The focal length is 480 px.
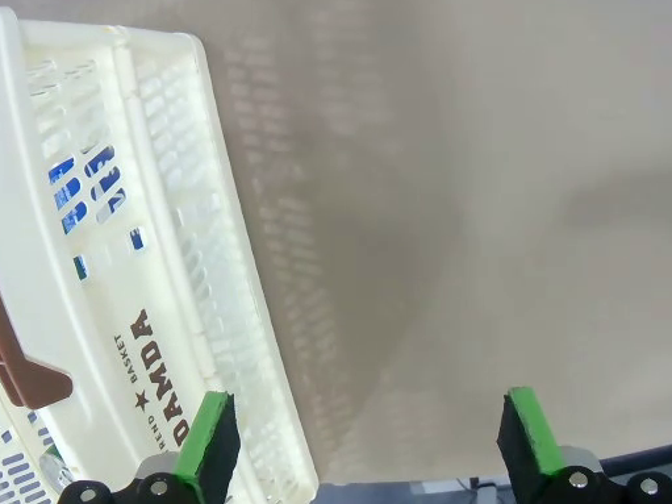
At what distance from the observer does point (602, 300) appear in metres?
0.28

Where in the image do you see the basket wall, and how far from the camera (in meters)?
(179,337), 0.240 meters

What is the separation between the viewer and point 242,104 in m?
0.30

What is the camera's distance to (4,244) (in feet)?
0.45

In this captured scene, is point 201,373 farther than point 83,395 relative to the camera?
Yes

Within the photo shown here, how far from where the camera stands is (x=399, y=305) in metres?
0.31

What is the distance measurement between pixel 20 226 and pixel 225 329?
159mm

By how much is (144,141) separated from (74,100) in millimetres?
45

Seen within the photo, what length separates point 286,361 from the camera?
349 millimetres

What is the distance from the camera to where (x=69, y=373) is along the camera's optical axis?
0.16 meters

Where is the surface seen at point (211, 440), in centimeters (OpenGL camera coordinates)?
(-3.1, -4.6, -10.8)

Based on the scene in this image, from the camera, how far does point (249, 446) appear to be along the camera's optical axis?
0.29 m

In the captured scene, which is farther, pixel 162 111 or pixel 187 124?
pixel 187 124

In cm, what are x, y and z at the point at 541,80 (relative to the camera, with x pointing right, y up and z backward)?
(11.8, 9.9, -24.7)

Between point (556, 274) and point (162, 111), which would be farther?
point (556, 274)

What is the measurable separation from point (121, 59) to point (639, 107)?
288 mm

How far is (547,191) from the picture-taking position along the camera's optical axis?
266 millimetres

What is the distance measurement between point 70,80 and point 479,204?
0.23m
